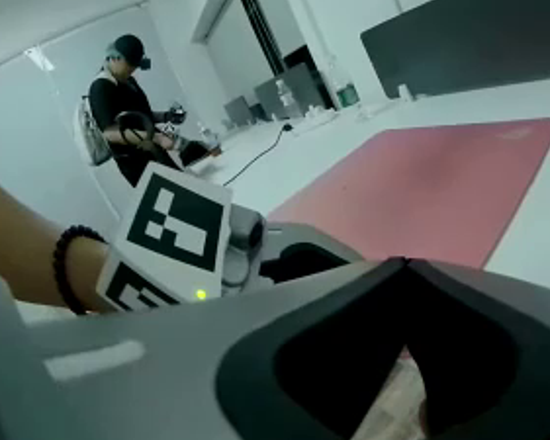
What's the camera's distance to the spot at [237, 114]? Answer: Roughly 2.586 meters.
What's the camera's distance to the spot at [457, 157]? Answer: Roughly 0.387 meters.
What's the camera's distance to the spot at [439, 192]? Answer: Roughly 0.353 meters.
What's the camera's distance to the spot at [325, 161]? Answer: Roughly 0.714 meters.
